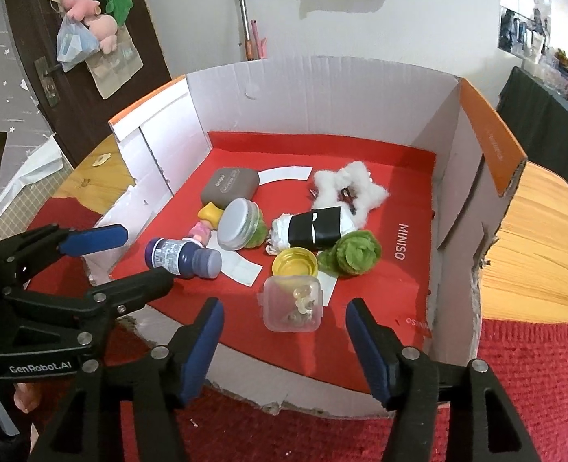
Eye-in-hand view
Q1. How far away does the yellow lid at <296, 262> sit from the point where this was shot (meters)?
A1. Approximately 0.172 meters.

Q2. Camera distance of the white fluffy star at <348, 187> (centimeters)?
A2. Approximately 20.5 centimeters.

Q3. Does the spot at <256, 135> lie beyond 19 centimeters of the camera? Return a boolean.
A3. True

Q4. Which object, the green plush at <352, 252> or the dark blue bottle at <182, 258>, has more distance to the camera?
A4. The dark blue bottle.

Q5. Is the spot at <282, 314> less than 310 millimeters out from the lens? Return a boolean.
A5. True

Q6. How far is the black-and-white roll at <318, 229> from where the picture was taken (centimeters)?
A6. Approximately 17.2 centimeters.

